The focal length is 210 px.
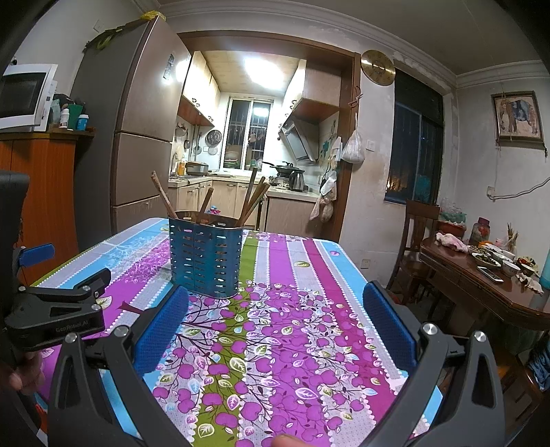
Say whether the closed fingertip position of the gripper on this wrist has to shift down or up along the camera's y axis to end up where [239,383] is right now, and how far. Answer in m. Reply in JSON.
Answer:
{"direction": "down", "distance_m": 0.157}

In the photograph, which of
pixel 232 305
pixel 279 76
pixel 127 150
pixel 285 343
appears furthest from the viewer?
pixel 279 76

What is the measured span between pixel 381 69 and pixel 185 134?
284.3 centimetres

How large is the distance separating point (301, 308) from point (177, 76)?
1484 mm

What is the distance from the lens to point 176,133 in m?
2.56

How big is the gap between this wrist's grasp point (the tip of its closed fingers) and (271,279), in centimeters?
35.9

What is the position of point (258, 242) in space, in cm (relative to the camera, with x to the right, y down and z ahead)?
(-5.9, 4.9, 70.7)

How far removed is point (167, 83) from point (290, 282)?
1305mm

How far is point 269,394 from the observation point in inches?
7.72

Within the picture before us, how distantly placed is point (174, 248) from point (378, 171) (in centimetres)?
163.9

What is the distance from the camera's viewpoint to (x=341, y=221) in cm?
161.5

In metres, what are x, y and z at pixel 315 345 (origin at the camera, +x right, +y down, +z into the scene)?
(0.062, 0.185, 0.292)

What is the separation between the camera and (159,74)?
0.81 meters

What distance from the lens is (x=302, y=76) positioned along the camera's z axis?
5.245 feet

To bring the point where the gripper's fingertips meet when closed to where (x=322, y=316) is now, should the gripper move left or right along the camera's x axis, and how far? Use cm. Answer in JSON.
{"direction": "right", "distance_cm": 8.5}

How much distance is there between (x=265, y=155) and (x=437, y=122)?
9.210ft

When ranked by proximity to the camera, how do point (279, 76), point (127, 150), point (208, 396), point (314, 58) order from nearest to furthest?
point (208, 396)
point (127, 150)
point (314, 58)
point (279, 76)

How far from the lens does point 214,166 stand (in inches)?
135.73

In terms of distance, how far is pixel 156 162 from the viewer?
109.5cm

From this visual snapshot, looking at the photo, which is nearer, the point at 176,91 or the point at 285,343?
the point at 285,343

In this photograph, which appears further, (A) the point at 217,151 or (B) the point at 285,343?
(A) the point at 217,151

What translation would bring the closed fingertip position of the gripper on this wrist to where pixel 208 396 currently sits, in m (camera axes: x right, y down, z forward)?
(-0.080, 0.161, 0.048)

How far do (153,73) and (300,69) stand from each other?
1.55 meters

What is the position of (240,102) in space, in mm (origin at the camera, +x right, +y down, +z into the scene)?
(-638, -2240, 3280)

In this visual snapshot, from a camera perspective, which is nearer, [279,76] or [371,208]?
[371,208]

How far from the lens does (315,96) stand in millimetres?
1605

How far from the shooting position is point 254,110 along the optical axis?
3.37 m
